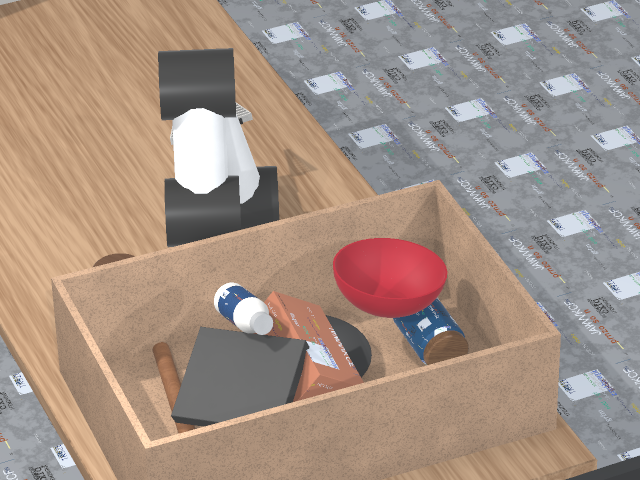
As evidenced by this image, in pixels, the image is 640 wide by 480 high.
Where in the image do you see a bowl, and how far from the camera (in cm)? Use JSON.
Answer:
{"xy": [389, 276], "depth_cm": 388.6}

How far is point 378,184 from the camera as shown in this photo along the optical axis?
527.8cm

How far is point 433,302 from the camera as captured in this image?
12.633ft

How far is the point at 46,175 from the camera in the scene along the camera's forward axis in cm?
425.2

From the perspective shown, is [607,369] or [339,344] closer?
[339,344]

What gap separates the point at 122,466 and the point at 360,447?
323mm

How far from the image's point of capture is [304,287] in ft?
12.892

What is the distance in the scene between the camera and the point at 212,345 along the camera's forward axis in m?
3.707

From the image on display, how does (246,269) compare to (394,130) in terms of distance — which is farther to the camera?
(394,130)

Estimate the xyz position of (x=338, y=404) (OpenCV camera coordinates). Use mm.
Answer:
(25, 219, 3542)

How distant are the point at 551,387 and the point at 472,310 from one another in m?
0.258

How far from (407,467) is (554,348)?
0.852ft

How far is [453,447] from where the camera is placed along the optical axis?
367.2 cm

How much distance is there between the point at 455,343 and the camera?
380.0 centimetres

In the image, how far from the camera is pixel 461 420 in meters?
3.649

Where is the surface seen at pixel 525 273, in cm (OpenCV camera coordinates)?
(38.9, 6.3, 503.6)

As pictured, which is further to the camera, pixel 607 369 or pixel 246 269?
pixel 607 369

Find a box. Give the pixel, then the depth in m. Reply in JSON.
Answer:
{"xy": [237, 376], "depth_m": 3.670}

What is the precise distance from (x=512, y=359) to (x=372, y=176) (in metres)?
1.711
